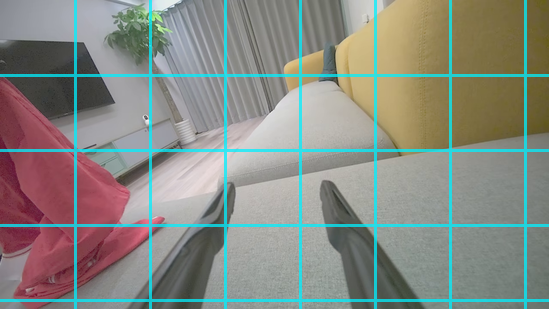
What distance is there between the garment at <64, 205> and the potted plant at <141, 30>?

3430 mm

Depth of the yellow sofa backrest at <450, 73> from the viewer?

397 mm

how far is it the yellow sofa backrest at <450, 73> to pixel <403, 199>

317 mm

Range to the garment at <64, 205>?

290 mm

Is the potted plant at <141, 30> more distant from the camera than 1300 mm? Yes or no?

Yes

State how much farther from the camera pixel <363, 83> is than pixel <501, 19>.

610 mm

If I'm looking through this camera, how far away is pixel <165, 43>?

2947 mm

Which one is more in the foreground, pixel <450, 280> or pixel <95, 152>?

Pixel <450, 280>

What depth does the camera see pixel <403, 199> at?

265 mm

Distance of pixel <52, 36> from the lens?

2063 mm

